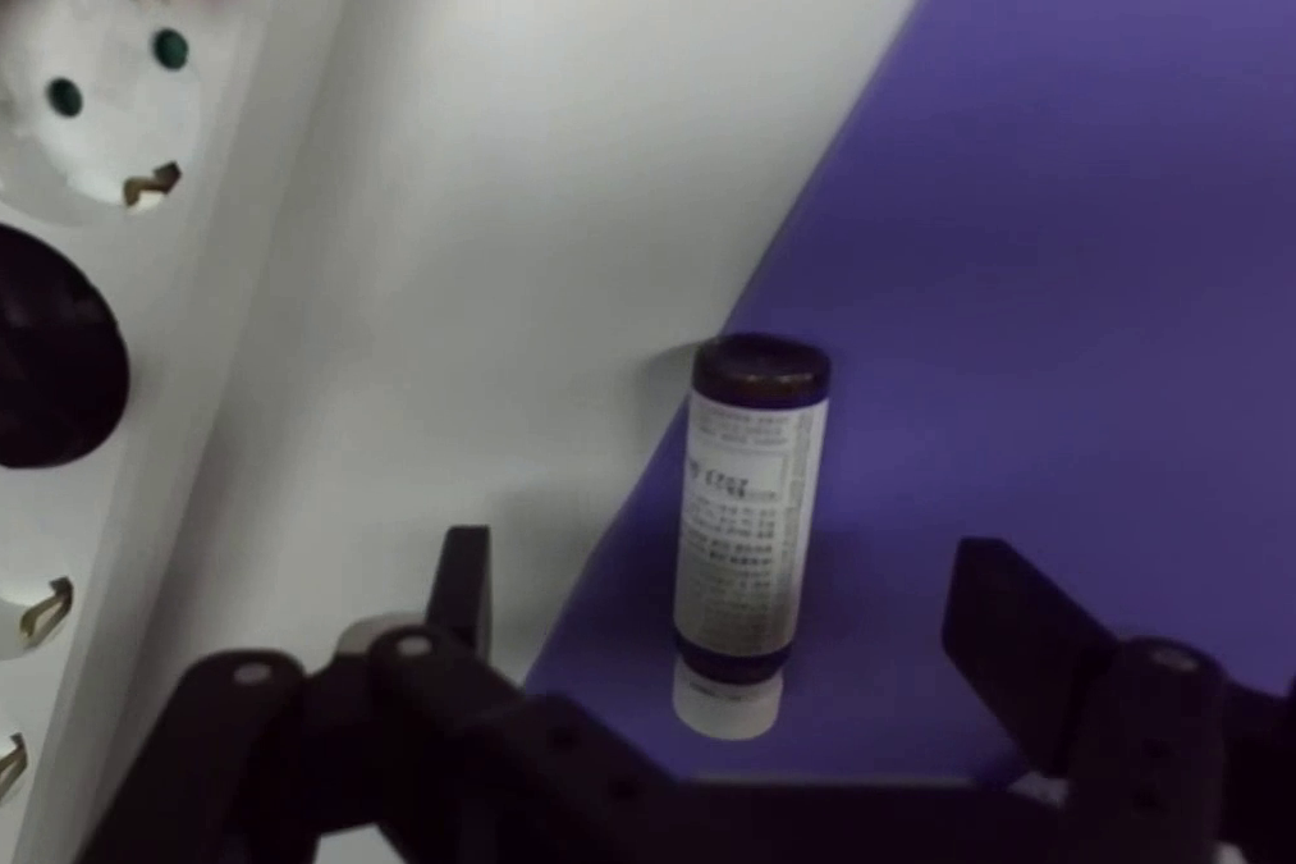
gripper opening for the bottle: 24 mm.
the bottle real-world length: 81 mm.
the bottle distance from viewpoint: 167 mm.
